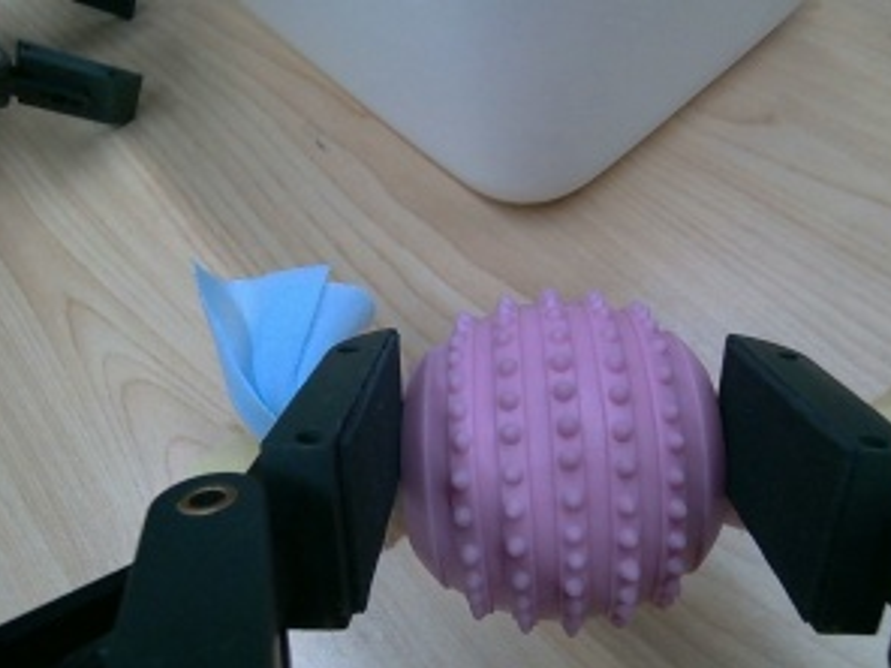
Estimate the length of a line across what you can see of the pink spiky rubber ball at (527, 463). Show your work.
True span: about 4.6 cm
Opposite edges: (404, 463), (720, 463)
Span in the image = 720 - 404 = 316 px
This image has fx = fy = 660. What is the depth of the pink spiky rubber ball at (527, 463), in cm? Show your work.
Depth = focal length * true span / span in the image = 660 * 4.6 / 316 = 9.6 cm
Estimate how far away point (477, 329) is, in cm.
10.3
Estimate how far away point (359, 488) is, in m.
0.077
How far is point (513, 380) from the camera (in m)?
0.095
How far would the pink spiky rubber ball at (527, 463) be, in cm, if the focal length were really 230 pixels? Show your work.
Depth = focal length * true span / span in the image = 230 * 4.6 / 316 = 3.3 cm
